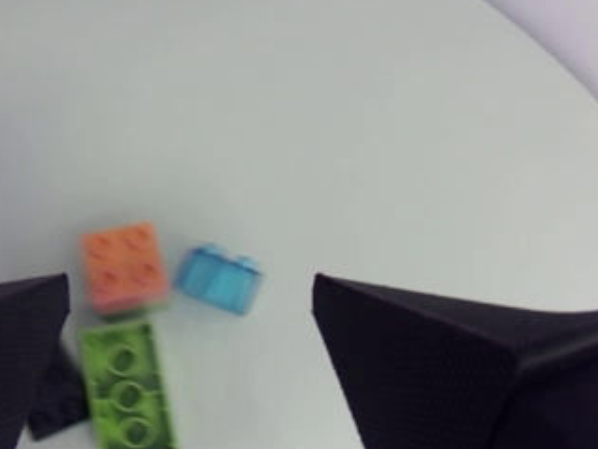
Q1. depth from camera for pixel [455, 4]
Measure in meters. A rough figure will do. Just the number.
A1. 0.39

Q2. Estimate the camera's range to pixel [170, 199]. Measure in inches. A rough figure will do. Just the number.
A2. 9

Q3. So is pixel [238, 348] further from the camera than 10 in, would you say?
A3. nope

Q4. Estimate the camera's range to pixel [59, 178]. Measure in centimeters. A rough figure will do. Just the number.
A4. 21

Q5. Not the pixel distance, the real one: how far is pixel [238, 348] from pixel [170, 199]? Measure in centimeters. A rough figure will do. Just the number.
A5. 9

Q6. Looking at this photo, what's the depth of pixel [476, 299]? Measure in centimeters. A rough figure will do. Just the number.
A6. 24

